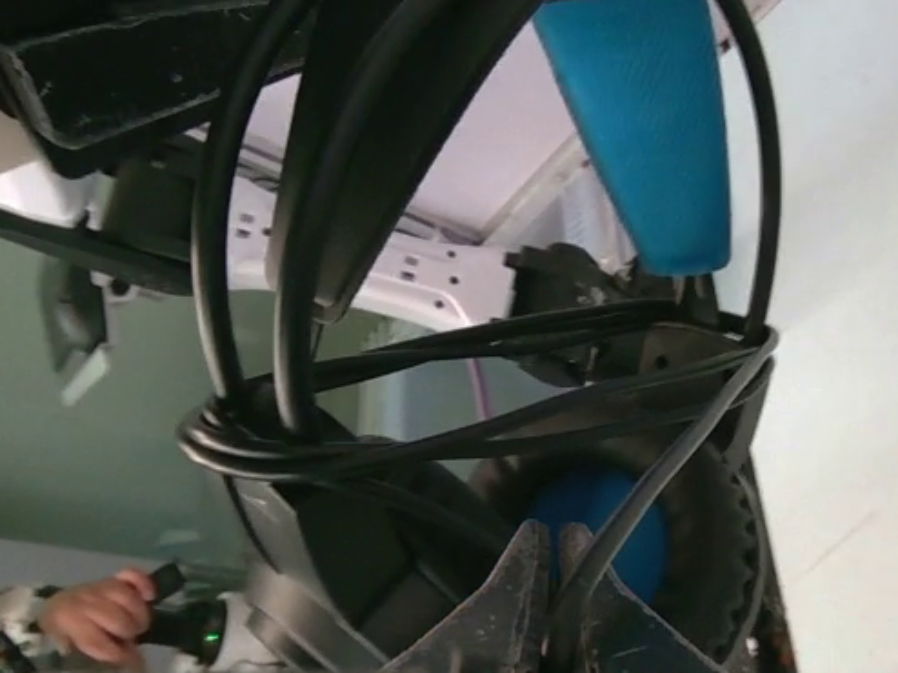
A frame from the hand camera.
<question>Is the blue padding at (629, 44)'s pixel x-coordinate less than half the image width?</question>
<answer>no</answer>
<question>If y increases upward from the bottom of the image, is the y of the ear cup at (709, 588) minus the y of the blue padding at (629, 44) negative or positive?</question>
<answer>negative</answer>
